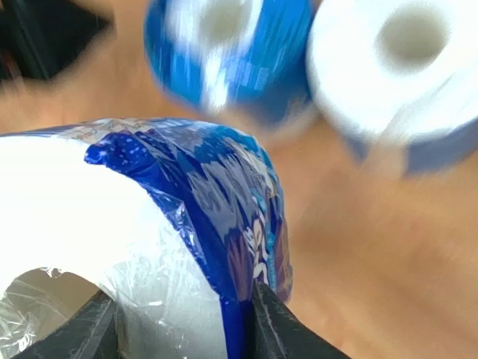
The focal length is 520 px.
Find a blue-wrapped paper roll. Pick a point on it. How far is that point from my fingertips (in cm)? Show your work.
Where the fingertips would meet: at (180, 297), depth: about 14.9 cm
Blue-wrapped paper roll: at (229, 14), depth: about 30.7 cm
Forward = object depth - fingertip depth = 30.7 - 14.9 = 15.8 cm
Right of the fingertips: about 2.9 cm
Down from the fingertips: about -15.1 cm
Straight-line distance = sqrt(forward^2 + right^2 + down^2) = sqrt(15.8^2 + 2.9^2 + (-15.1)^2) = 22.0 cm
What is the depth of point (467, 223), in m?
0.34
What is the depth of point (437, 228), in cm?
35.0
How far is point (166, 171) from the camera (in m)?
0.12
